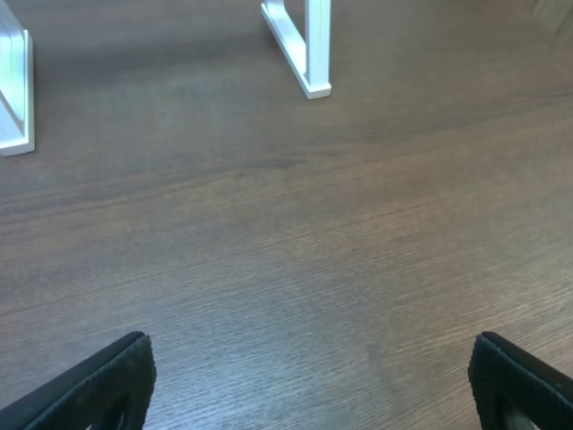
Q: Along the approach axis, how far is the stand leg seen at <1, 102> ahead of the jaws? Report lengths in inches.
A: 10in
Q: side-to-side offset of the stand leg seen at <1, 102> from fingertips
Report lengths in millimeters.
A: left by 255mm
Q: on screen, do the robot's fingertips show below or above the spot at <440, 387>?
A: above
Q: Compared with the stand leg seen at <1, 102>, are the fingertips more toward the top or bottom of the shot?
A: bottom
